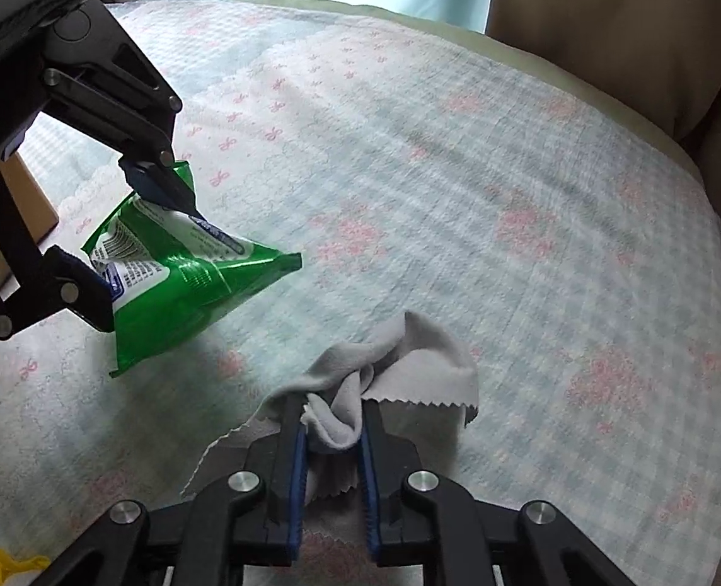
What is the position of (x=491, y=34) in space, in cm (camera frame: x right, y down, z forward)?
(22.1, -41.8, 50.3)

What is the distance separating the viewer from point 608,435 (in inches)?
6.16

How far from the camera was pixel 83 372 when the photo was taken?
0.168 metres

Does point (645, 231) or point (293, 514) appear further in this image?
point (645, 231)

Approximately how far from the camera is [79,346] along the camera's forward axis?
0.176 meters

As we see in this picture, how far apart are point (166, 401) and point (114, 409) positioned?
0.031 metres

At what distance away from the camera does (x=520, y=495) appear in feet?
0.469

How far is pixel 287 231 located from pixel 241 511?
0.176 meters

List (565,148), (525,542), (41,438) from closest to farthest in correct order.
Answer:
(525,542), (41,438), (565,148)

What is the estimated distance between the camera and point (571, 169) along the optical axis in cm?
27.0

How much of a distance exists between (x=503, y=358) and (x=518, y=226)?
94 millimetres

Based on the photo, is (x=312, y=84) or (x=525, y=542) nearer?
(x=525, y=542)

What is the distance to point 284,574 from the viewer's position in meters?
0.123

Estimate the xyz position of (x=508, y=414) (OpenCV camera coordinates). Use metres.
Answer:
(0.069, 0.055, 0.164)

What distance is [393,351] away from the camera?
14.0 centimetres

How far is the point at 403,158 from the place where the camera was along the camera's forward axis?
26.2cm

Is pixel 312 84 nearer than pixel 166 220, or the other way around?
pixel 166 220

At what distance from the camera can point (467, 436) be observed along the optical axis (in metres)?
0.159

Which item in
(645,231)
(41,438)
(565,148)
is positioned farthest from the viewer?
(565,148)

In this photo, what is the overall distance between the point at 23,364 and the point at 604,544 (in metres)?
0.331

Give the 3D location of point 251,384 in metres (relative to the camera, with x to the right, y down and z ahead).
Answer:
(-0.050, 0.042, 0.170)

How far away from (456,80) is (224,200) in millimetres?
260

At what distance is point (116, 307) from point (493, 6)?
2.125ft
